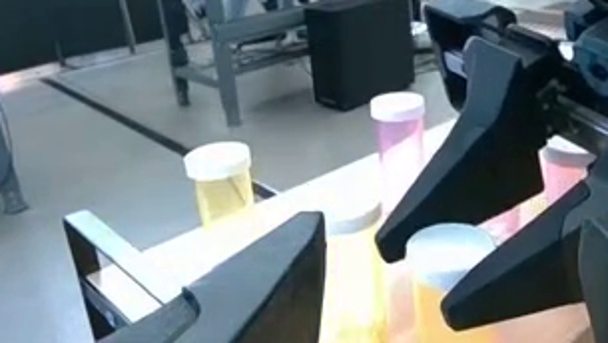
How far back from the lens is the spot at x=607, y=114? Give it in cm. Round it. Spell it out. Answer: Twenty-two centimetres
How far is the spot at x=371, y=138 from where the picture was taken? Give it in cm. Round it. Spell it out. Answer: Three hundred nineteen centimetres
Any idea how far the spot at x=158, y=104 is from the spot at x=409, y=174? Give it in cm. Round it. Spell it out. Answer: Three hundred ninety centimetres
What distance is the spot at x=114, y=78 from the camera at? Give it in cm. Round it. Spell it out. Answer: Four hundred seventy-four centimetres
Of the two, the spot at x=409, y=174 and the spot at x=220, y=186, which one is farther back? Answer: The spot at x=409, y=174
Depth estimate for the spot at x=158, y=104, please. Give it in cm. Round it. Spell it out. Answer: Four hundred nine centimetres
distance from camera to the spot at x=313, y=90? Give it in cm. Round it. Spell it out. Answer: Four hundred five centimetres
